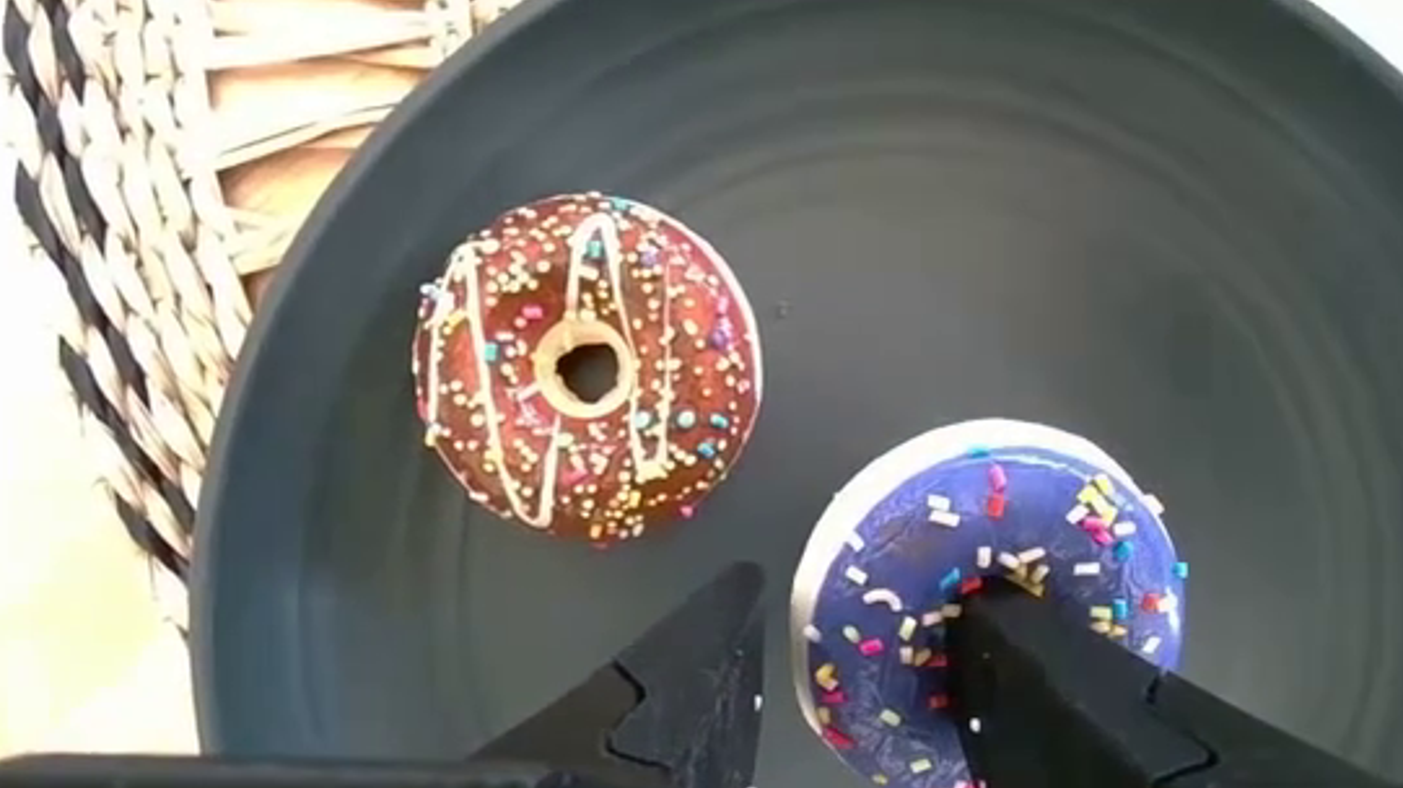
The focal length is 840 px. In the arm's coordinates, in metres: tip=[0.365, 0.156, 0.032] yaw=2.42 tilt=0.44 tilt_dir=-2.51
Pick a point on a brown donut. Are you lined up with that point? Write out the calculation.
Brown donut: pixel (592, 371)
Going straight down, the gripper lands at: (840, 604)
Error right in the image: about -0.033 m
Error up in the image: about 0.032 m
Image right, in the arm's axes = (cos(yaw), sin(yaw)) = (cos(2.42), sin(2.42)) = (-0.751, 0.661)
Image up, in the arm's axes = (-sin(yaw), cos(yaw)) = (-0.661, -0.751)
Move = error right * image right + error up * image up = -0.033 * (-0.751, 0.661) + 0.032 * (-0.661, -0.751) = (0.004, -0.046) m
Target = tip + move = (0.365, 0.156) + (0.004, -0.046) = (0.369, 0.110) m
Length of the move = sqrt(0.004^2 + (-0.046)^2) = 0.046 m
Lined up (within 0.02 m)? 0.046 >= 0.02, so no
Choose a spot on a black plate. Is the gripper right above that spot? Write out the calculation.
Black plate: pixel (1378, 449)
Going straight down, the gripper lands at: (840, 604)
Error right in the image: about 0.091 m
Error up in the image: about 0.022 m
Image right, in the arm's axes = (cos(yaw), sin(yaw)) = (cos(2.42), sin(2.42)) = (-0.751, 0.661)
Image up, in the arm's axes = (-sin(yaw), cos(yaw)) = (-0.661, -0.751)
Move = error right * image right + error up * image up = 0.091 * (-0.751, 0.661) + 0.022 * (-0.661, -0.751) = (-0.083, 0.044) m
Target = tip + move = (0.365, 0.156) + (-0.083, 0.044) = (0.282, 0.200) m
Length of the move = sqrt((-0.083)^2 + 0.044^2) = 0.094 m
Lined up (within 0.02 m)? 0.094 >= 0.02, so no
